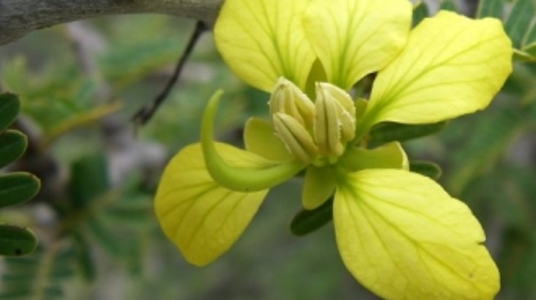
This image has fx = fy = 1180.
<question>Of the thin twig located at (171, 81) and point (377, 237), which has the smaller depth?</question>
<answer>point (377, 237)</answer>
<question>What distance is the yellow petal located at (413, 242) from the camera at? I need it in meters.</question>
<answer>0.110</answer>
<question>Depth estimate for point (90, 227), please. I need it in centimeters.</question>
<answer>17.0</answer>
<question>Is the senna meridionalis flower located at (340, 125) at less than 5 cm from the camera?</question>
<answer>no</answer>
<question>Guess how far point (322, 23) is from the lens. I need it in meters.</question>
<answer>0.121</answer>
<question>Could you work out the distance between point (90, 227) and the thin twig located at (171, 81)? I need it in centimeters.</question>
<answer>4.4</answer>
